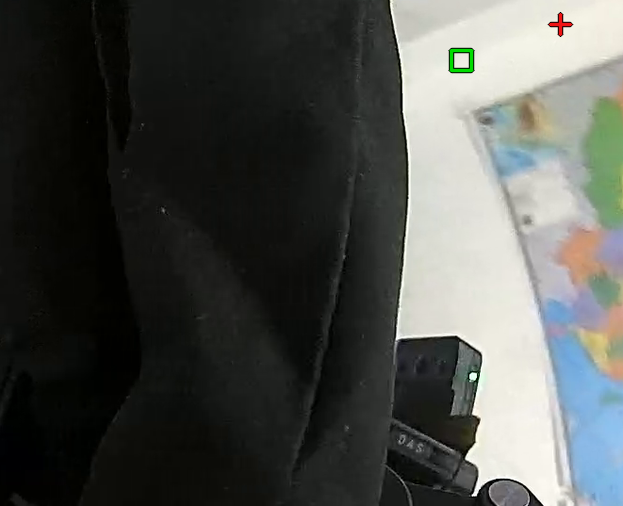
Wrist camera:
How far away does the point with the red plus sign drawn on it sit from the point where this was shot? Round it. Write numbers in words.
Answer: One hundred fifteen centimetres
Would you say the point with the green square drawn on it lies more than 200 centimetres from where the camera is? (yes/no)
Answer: No
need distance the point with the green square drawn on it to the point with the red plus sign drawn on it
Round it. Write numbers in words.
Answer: Twenty-six centimetres
